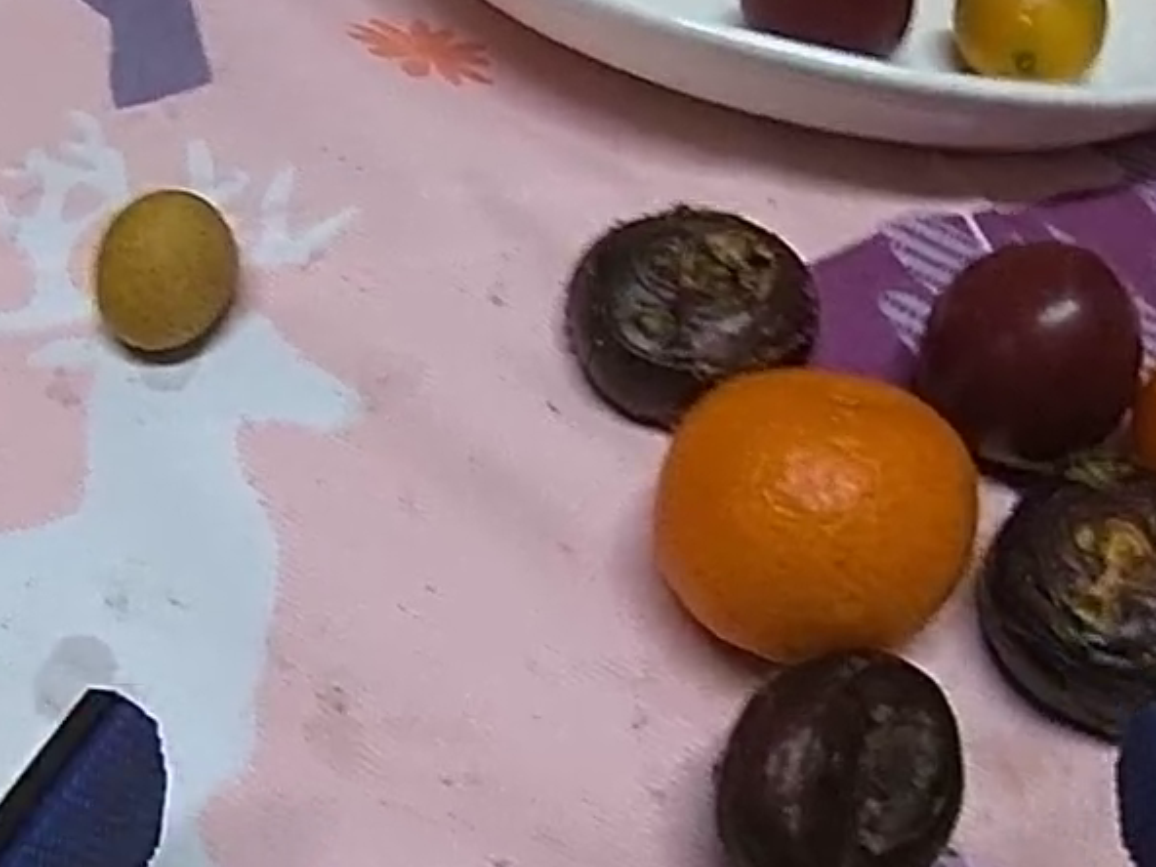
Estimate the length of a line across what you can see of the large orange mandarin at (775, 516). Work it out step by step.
Real size ≈ 4.4 cm
Edges: (653, 516), (977, 516)
Size in pixels = 977 - 653 = 324 px
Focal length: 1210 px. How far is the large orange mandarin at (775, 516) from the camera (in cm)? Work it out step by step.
Distance from the camera = focal length * real size / size in pixels = 1210 * 4.4 / 324 = 16.4 cm
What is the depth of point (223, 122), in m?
0.238
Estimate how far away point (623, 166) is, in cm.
24.3
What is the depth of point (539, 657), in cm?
16.8
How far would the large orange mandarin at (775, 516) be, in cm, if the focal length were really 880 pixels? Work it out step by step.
Distance from the camera = focal length * real size / size in pixels = 880 * 4.4 / 324 = 12.0 cm
